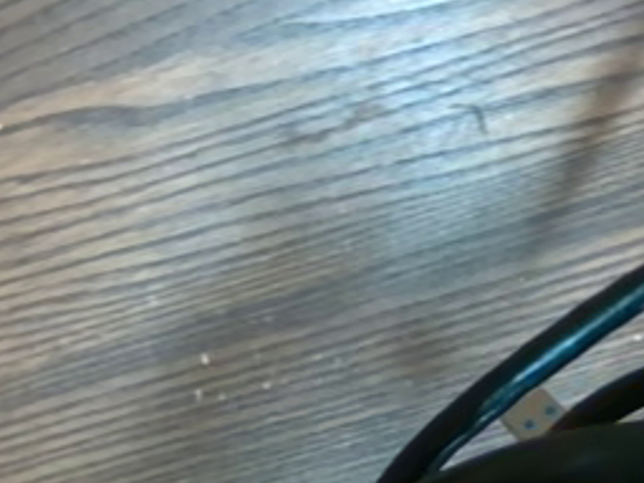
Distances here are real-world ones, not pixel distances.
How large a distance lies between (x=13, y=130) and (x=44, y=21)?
0.03m

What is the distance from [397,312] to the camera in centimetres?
24.2

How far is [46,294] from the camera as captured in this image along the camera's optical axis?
0.792ft

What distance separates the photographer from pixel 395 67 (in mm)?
239

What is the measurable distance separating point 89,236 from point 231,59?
6.5cm

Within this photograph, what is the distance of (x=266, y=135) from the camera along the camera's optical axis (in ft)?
0.79

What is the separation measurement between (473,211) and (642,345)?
0.218 feet

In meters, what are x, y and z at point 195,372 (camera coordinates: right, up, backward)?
(-0.037, -0.039, -0.242)

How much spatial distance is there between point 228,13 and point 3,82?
0.07m

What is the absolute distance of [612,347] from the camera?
0.24 metres

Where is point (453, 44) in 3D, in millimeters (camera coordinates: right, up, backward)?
(38, 56, -239)

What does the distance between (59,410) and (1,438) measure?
0.063 ft

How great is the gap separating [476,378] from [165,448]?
3.75 inches

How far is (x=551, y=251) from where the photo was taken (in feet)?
0.79

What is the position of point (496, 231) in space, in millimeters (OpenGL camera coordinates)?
(51, 3, -241)

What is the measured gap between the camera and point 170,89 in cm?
24.0

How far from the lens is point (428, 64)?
0.785ft

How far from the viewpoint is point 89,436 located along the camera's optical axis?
0.796ft
